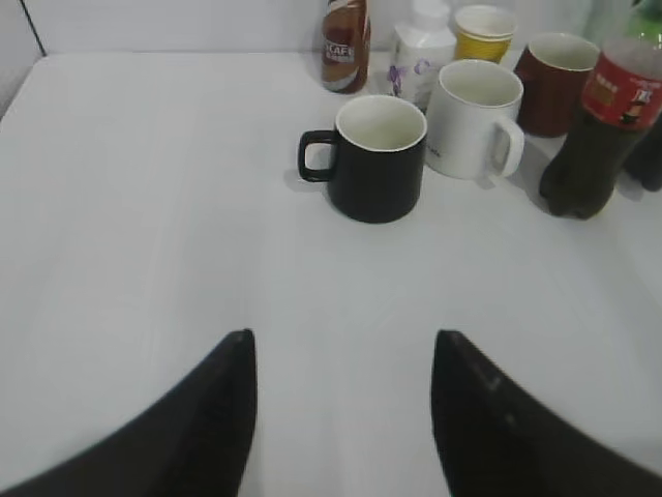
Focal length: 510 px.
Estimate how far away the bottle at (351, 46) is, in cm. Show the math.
Real size ≈ 5.0 cm
Opposite edges: (323, 46), (368, 46)
Size in pixels = 368 - 323 = 45 px
Depth = focal length · real size / size in pixels = 510 · 5.0 / 45 = 56.7 cm
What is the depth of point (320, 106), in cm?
59.5
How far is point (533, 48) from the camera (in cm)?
55.2
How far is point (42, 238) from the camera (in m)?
0.442
